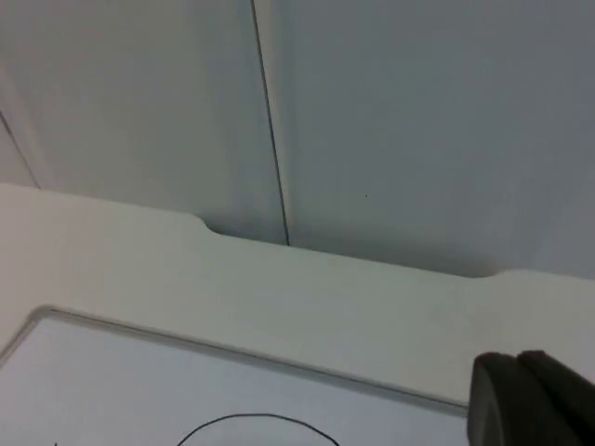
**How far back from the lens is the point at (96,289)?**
The camera is 69.6 cm from the point at (96,289).

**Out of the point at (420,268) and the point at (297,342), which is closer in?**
Closer: the point at (297,342)

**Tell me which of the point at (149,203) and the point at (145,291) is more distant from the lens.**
The more distant is the point at (149,203).

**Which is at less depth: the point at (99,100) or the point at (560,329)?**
The closer one is the point at (560,329).

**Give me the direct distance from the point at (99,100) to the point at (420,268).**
approx 44.9 cm

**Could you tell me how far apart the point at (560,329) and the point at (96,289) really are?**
Roughly 53.1 cm in a straight line.

